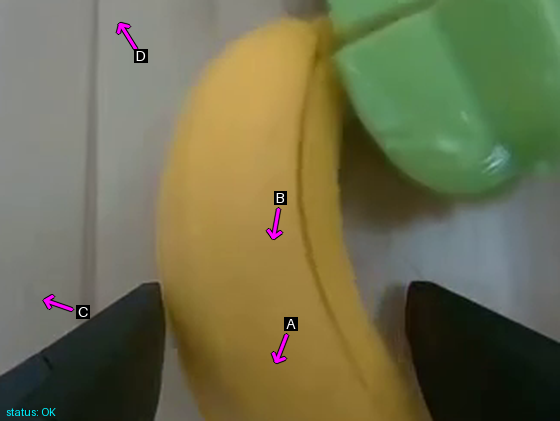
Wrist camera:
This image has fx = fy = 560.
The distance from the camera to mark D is 12.9 cm.
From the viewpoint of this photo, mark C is 11.9 cm away.
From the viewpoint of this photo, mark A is 9.0 cm away.
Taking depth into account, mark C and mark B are 5.9 cm apart.
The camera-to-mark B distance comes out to 9.1 cm.
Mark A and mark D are 8.6 cm apart.
